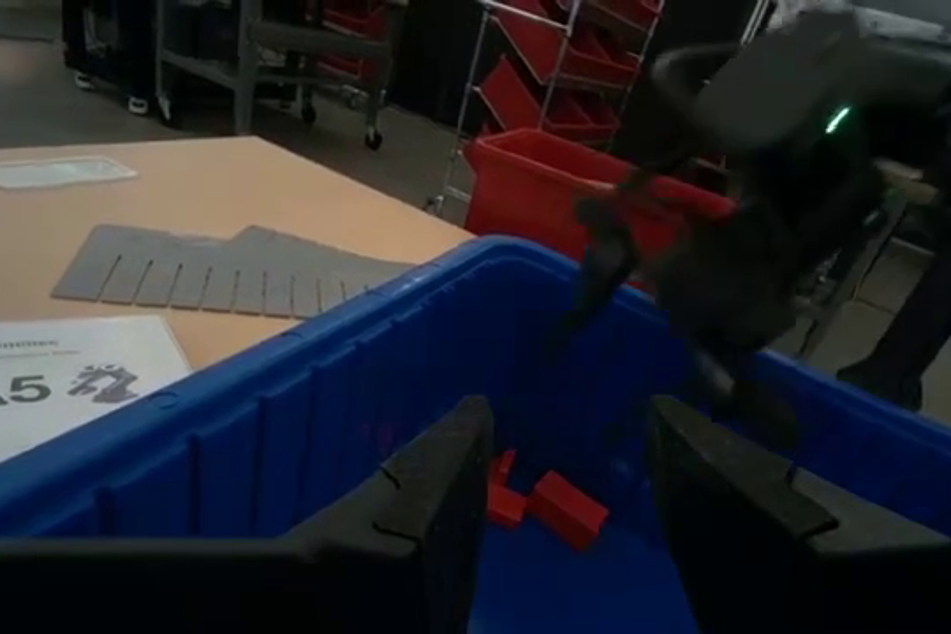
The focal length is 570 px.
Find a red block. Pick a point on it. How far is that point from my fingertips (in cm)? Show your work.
Where the fingertips would meet: pixel (570, 421), depth ≈ 11.0 cm
Red block: pixel (559, 504), depth ≈ 45.9 cm
Ahead = object depth − fingertip depth = 45.9 − 11.0 = 34.9 cm
Right of the fingertips ≈ 2.3 cm
Down from the fingertips ≈ 12.8 cm
Total distance = √(ahead² + right² + down²) = √(34.9² + 2.3² + 12.8²) = 37.2 cm
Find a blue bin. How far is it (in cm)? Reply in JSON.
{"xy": [238, 449], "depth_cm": 22.6}
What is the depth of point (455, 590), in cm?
7.8
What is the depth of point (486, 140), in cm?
121.7
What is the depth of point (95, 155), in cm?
89.8
